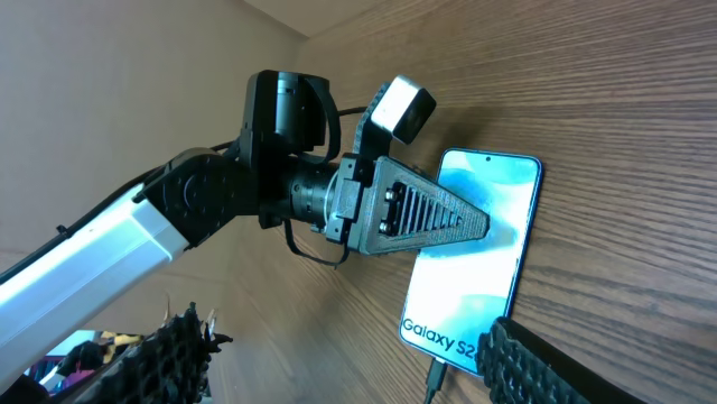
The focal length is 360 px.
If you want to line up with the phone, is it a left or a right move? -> right
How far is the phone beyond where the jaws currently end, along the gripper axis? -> around 16.2 centimeters
